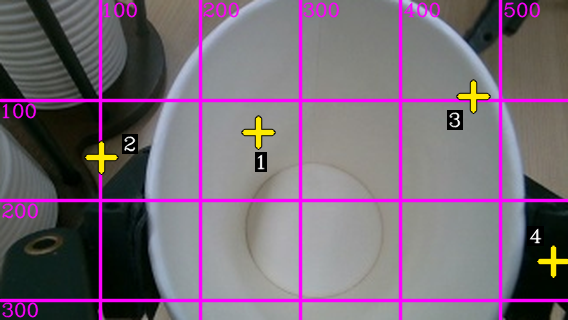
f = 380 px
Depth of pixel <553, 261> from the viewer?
7.0cm
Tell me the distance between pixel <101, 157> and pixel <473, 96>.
18.8cm
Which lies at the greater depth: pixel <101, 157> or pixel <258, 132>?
pixel <101, 157>
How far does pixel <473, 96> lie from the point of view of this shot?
7.7cm
